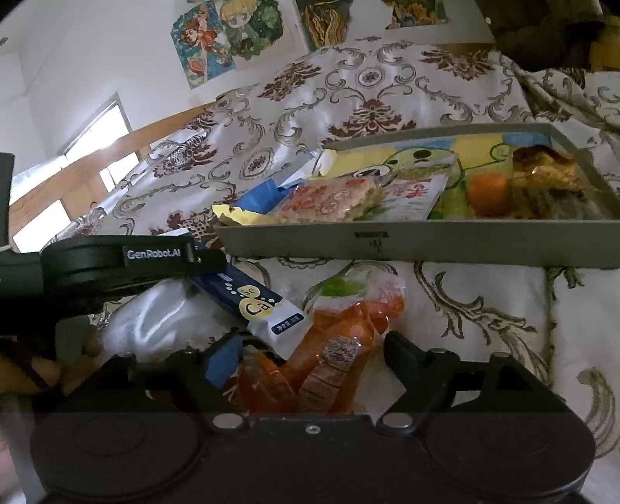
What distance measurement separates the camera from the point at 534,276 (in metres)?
0.142

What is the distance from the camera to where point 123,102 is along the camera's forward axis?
3.609 feet

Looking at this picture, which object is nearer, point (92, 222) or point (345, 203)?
point (345, 203)

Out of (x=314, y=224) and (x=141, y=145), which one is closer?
(x=314, y=224)

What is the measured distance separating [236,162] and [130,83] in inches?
47.80

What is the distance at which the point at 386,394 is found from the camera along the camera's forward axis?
0.127 m

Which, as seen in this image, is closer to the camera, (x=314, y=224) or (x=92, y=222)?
(x=314, y=224)

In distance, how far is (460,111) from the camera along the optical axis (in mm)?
394

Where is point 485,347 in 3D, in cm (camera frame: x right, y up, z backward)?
(8.9, -4.2, -12.7)

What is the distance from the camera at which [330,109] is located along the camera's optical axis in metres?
0.489

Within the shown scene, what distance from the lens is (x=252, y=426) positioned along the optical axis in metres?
0.054

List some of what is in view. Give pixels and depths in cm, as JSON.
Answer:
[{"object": "orange snack bag", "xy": [341, 337], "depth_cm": 12.1}]

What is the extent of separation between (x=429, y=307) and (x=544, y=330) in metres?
0.072

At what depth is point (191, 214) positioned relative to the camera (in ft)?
1.245

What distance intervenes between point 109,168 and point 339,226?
0.629m

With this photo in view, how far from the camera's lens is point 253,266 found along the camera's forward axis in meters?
0.244

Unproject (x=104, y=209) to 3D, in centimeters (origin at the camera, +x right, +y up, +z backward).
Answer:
(-35.3, 9.7, -38.9)

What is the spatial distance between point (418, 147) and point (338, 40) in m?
0.793
